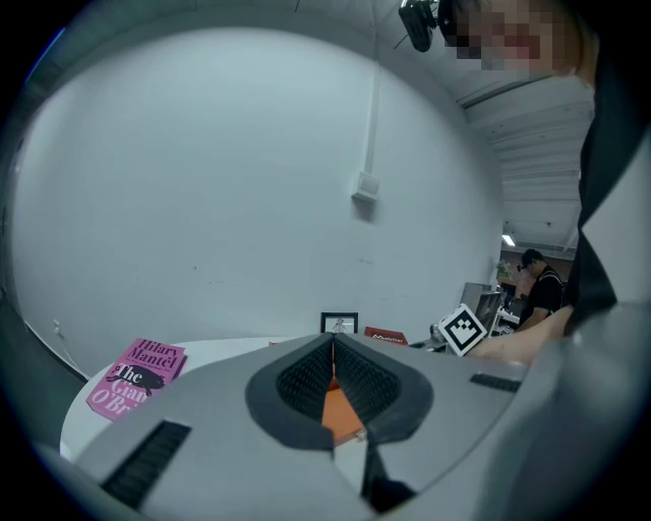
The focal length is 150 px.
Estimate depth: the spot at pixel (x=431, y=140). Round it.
around 64 cm
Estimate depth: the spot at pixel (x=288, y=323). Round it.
around 51 cm
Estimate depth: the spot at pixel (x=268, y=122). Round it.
around 40 cm
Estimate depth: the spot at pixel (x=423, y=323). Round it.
around 77 cm
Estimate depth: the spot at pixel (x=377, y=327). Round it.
around 65 cm
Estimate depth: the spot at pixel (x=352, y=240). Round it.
around 55 cm
